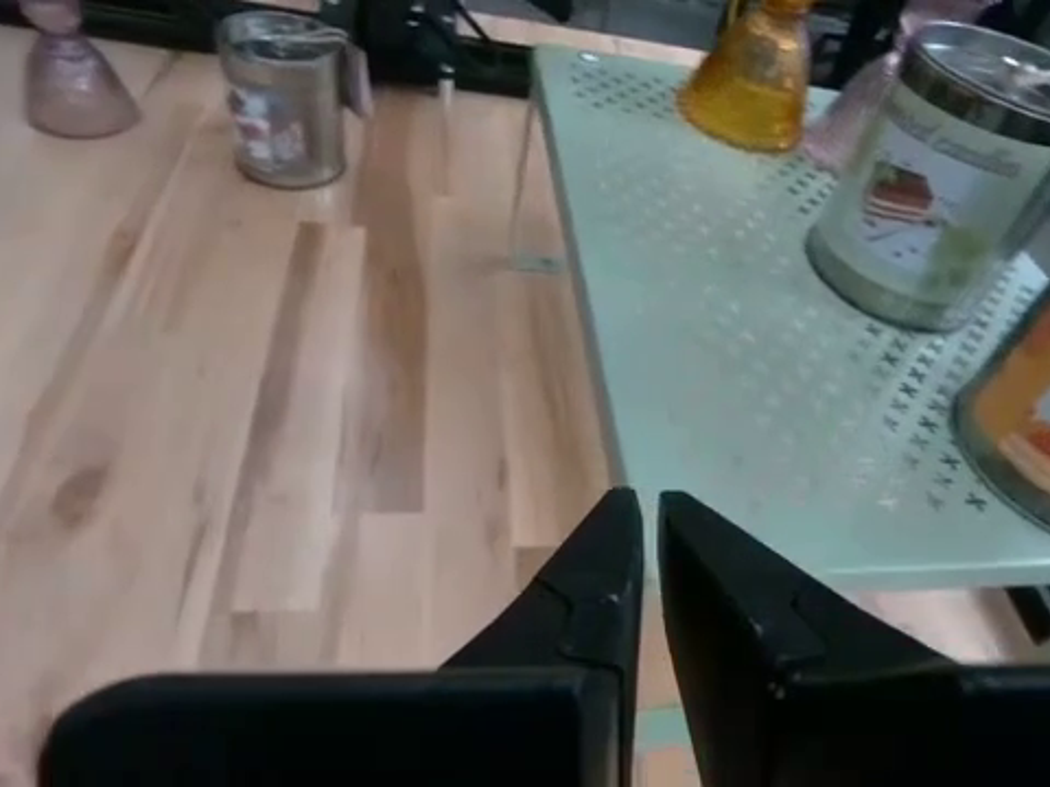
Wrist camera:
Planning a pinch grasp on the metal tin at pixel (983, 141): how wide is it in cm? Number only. 6.5
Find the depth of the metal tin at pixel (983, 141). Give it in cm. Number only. 22.6
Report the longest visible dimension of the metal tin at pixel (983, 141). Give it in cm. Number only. 11.2
